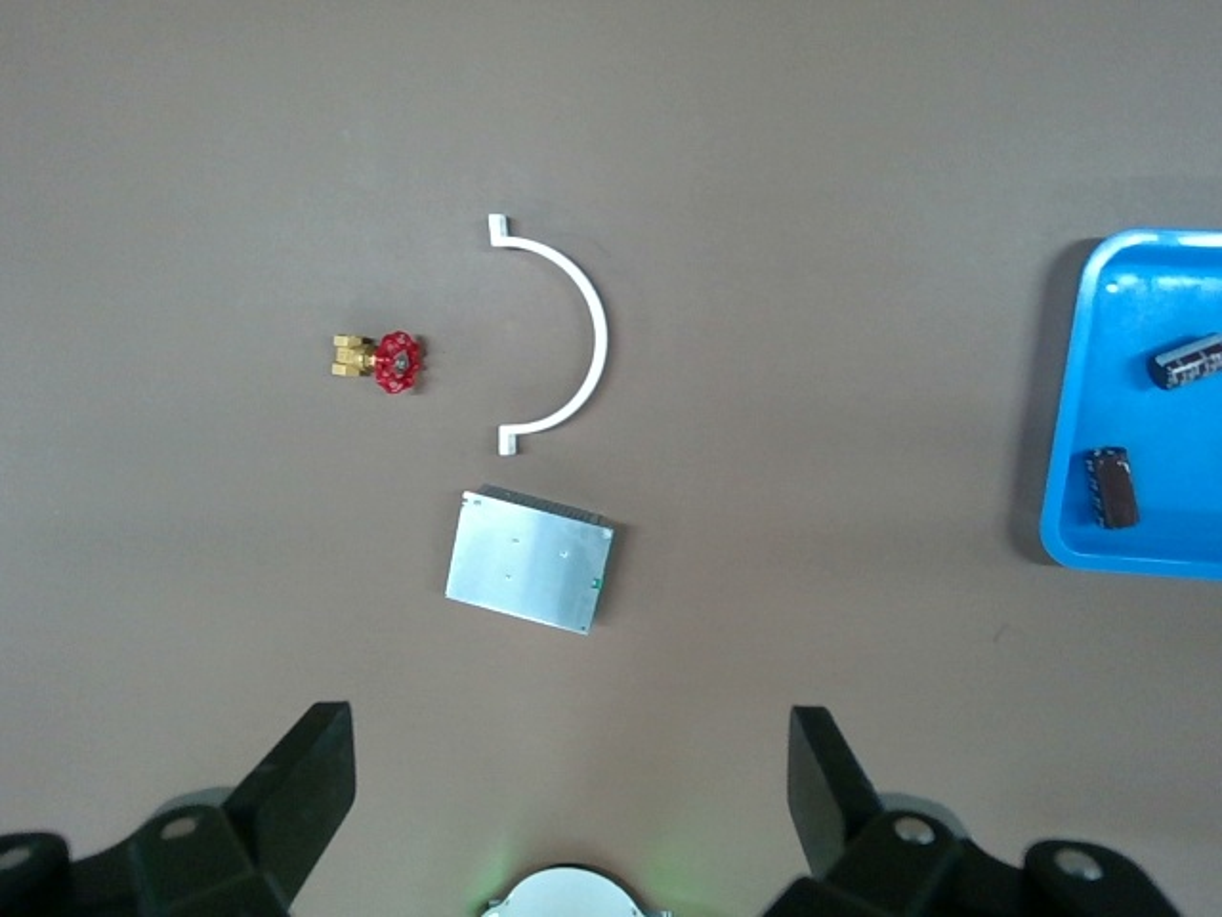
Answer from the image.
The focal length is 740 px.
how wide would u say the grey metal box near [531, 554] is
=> 5.1 inches
